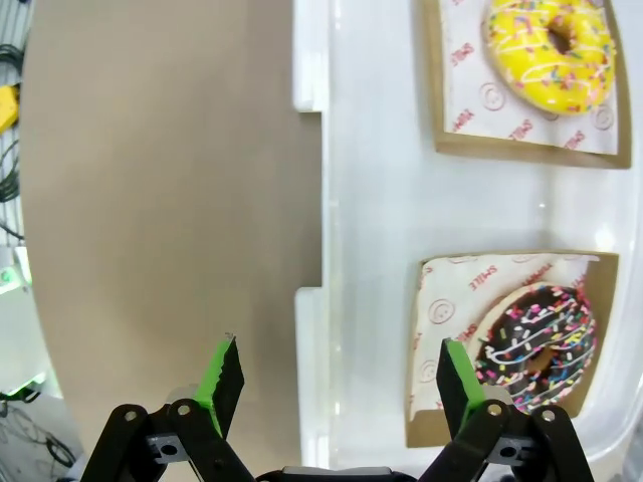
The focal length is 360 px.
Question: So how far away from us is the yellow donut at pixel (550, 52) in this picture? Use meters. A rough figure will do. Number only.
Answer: 0.16

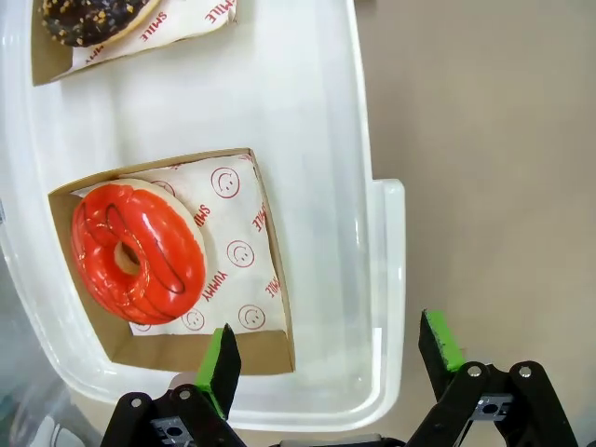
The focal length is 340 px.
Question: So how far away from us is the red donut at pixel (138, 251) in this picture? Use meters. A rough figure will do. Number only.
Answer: 0.17

